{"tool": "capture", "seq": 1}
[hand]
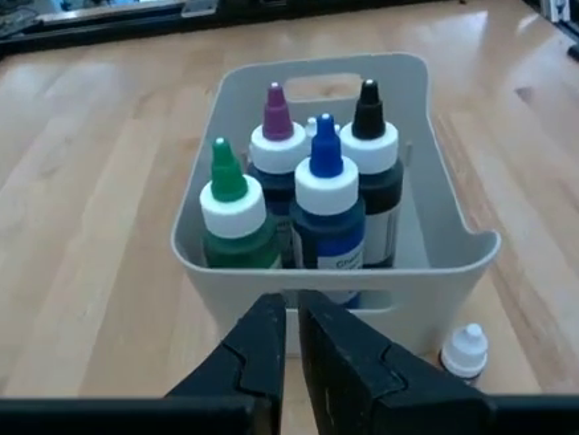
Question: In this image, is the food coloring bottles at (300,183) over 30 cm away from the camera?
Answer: No

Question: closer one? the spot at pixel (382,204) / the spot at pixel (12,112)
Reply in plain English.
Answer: From the camera's viewpoint, the closer of the spot at pixel (382,204) and the spot at pixel (12,112) is the spot at pixel (382,204).

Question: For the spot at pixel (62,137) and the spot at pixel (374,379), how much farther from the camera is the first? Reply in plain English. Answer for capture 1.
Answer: From the viewpoint, the spot at pixel (62,137) is farther than the spot at pixel (374,379) by approximately 36.1 cm.

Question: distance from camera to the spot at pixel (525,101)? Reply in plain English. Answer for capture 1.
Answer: The z-distance from the camera to the spot at pixel (525,101) is 40.1 cm.

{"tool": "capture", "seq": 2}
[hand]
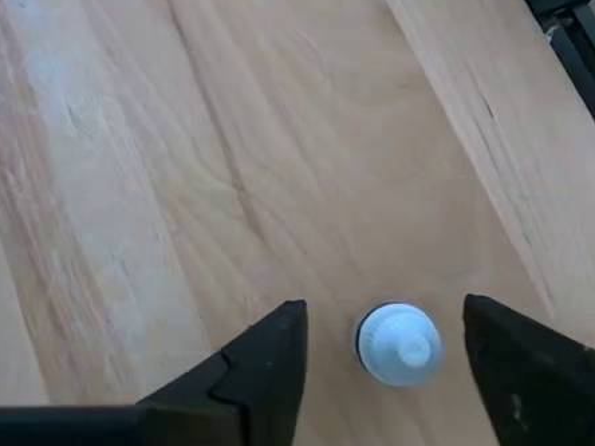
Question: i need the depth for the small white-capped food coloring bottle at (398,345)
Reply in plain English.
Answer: The small white-capped food coloring bottle at (398,345) appears at a camera distance of 8.1 cm.

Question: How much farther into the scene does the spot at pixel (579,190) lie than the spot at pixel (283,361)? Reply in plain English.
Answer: Seen from the camera, the spot at pixel (579,190) lies further off than the spot at pixel (283,361) by about 4.8 cm.

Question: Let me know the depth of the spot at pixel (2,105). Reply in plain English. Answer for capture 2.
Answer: The spot at pixel (2,105) sits 14.7 cm from the camera.

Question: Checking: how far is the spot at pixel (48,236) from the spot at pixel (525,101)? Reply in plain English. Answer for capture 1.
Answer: A straight line from the spot at pixel (48,236) to the spot at pixel (525,101) would be 42.0 cm long.

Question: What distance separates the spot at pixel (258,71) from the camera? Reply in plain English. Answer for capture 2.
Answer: The depth at the spot at pixel (258,71) is 14.3 cm.

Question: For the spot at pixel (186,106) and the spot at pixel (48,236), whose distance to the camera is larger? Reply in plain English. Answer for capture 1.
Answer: Of the spot at pixel (186,106) and the spot at pixel (48,236), the one farther from the camera is the spot at pixel (186,106).

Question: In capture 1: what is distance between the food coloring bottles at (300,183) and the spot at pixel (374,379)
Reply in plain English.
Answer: The segment joining the food coloring bottles at (300,183) and the spot at pixel (374,379) has a length of 12.5 cm.

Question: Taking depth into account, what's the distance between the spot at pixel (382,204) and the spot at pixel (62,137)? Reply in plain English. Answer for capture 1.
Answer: The spot at pixel (382,204) and the spot at pixel (62,137) are 35.9 cm apart.

